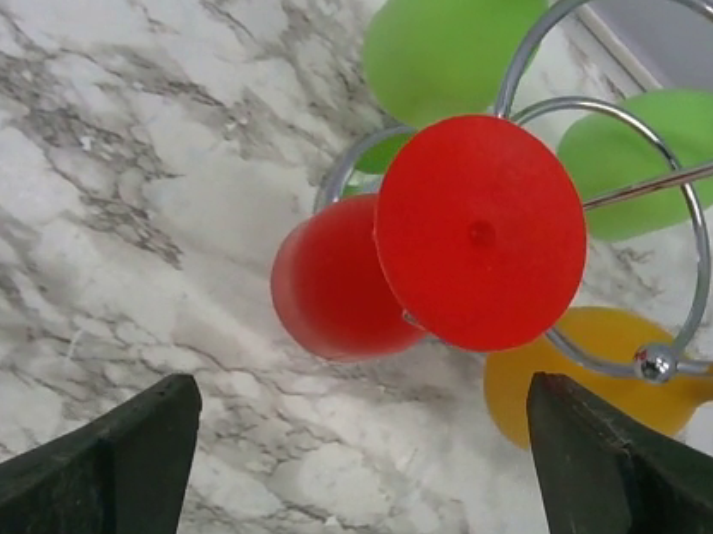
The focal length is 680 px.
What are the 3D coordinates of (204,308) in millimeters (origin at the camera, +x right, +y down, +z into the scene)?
(-93, 26, 422)

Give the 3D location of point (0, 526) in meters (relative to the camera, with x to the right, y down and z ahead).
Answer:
(-0.038, 0.028, 0.073)

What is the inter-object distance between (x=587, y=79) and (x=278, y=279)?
32.0 centimetres

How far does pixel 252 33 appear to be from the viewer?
44.7 cm

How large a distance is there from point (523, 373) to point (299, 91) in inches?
9.47

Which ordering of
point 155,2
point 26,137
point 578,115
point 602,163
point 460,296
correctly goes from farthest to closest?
point 578,115
point 155,2
point 26,137
point 602,163
point 460,296

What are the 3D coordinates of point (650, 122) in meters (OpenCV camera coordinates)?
(0.154, -0.076, 0.348)

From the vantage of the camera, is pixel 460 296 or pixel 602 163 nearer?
pixel 460 296

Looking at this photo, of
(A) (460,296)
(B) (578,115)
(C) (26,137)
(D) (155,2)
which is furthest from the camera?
(B) (578,115)

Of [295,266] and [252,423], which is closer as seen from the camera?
[295,266]

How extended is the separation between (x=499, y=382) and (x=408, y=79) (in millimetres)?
163

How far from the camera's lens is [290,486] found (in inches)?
16.74

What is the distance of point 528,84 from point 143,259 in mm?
302

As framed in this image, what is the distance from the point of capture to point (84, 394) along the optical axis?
39.8 centimetres

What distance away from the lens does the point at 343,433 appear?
438 mm

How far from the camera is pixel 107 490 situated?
9.9 centimetres

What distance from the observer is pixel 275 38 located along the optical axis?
0.452 metres

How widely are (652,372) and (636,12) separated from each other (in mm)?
404

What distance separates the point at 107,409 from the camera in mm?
401

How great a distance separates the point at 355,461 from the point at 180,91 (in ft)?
0.854

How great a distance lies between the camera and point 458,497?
1.498ft

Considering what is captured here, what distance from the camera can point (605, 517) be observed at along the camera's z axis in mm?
95
